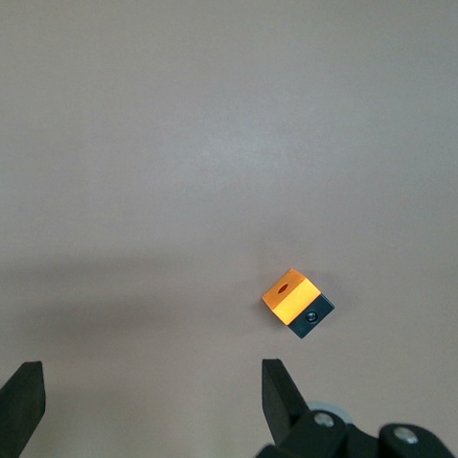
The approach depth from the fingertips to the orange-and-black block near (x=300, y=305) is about 15 inches.
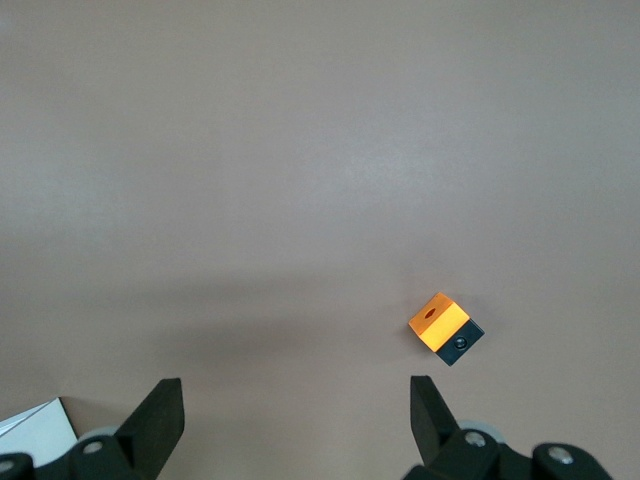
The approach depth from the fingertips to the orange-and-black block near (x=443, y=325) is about 15 inches.
